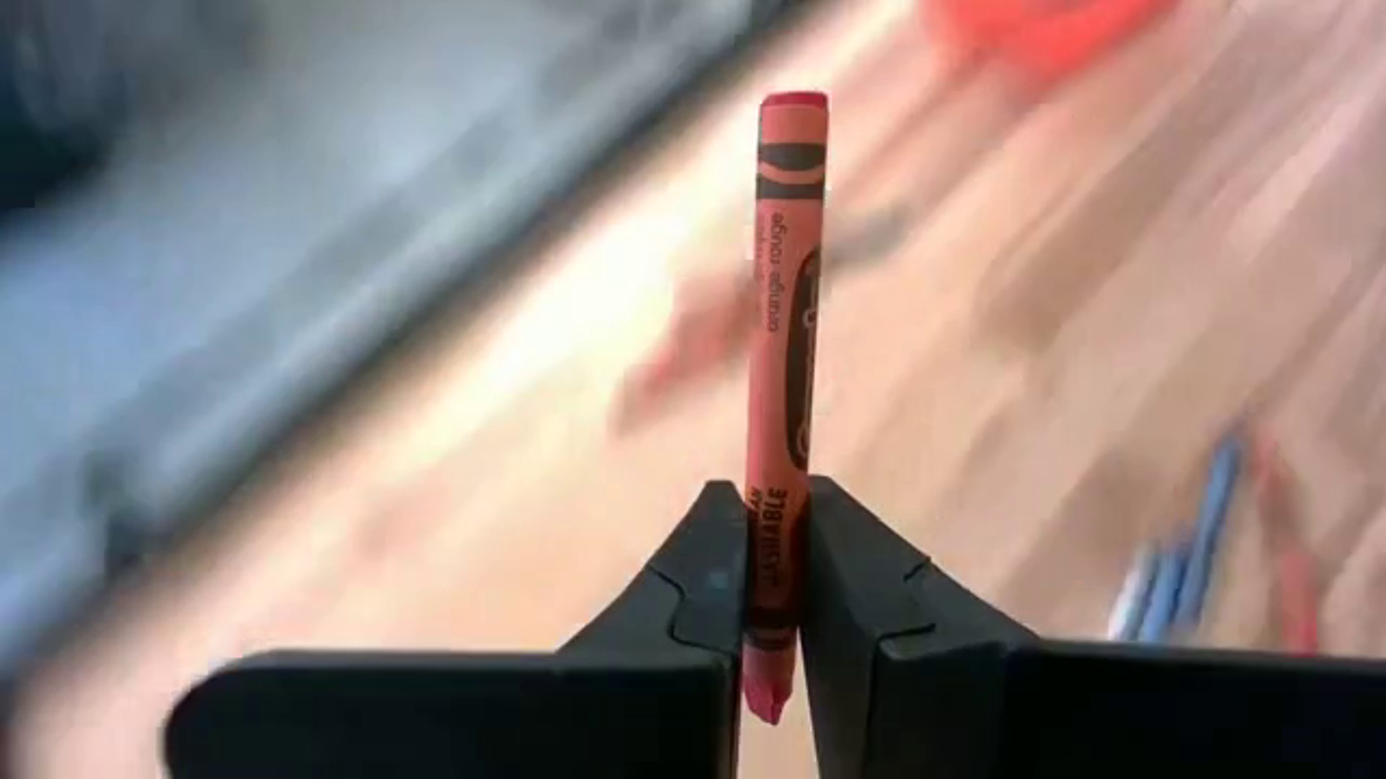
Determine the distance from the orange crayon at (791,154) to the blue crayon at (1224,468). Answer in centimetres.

~29.8 cm

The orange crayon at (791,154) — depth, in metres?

I'd say 0.078 m.

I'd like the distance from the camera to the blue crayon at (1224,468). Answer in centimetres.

Close to 28.6 cm.

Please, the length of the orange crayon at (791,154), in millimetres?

78 mm end to end.

